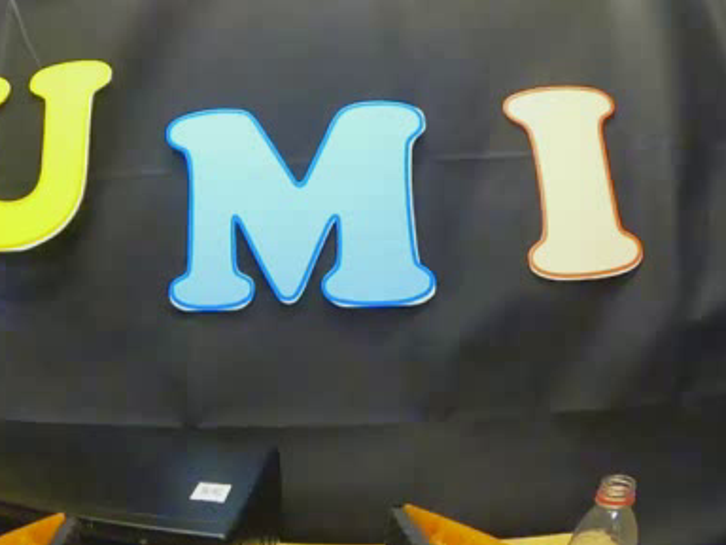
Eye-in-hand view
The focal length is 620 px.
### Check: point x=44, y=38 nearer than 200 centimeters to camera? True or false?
true

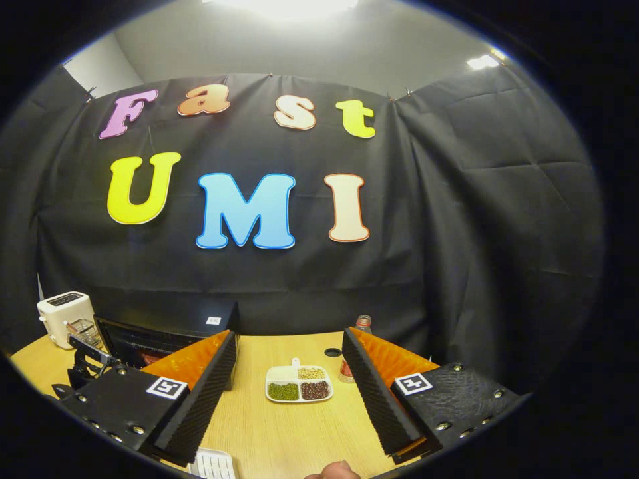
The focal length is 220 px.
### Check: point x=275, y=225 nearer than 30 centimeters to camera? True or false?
false

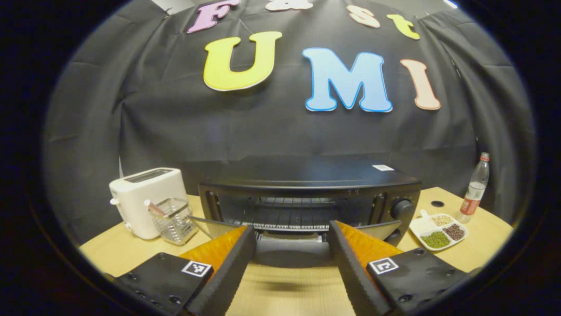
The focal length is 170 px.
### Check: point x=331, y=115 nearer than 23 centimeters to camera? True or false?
false

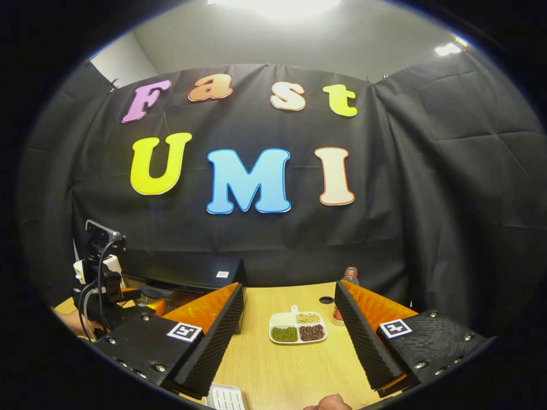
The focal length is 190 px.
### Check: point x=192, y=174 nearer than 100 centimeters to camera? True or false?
true

